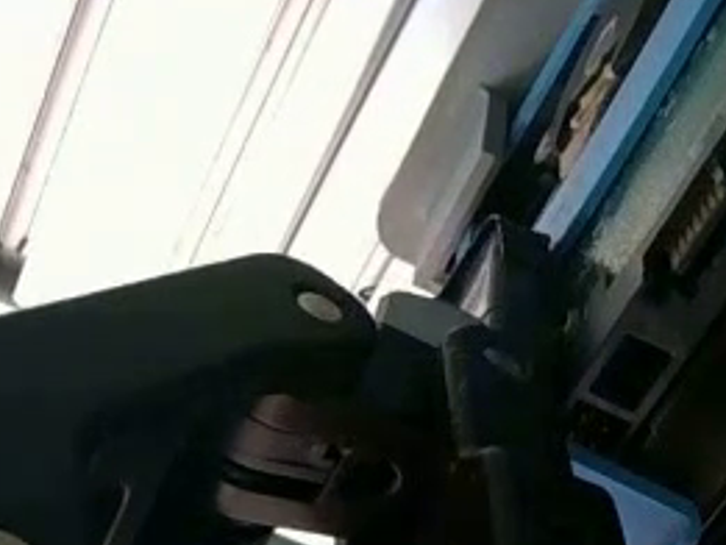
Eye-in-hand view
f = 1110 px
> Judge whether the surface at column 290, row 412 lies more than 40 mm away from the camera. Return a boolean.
true
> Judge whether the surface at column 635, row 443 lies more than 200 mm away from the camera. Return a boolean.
false
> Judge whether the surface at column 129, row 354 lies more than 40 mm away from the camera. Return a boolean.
true
